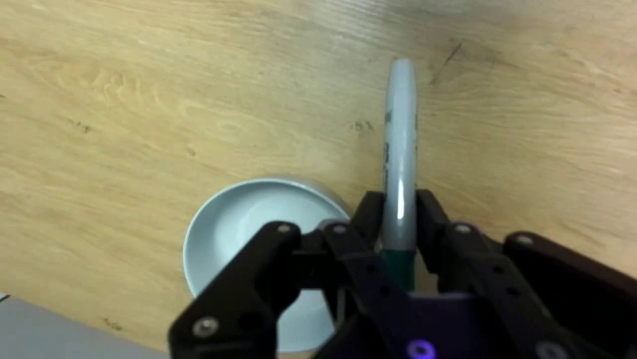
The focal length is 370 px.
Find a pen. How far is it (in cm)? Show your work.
Location: (401, 145)
Opposite edges: (385, 174), (415, 175)
Size in the image = sqrt((415 - 385)**2 + (175 - 174)**2) = 30 px
True size ~ 1.3 cm
Depth = focal length * true size / size in the image = 370 * 1.3 / 30 = 16.0 cm
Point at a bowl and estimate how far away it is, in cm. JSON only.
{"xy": [201, 239], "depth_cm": 36.9}
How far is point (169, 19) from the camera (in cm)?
36.5
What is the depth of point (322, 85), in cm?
35.9
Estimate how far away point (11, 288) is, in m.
0.49
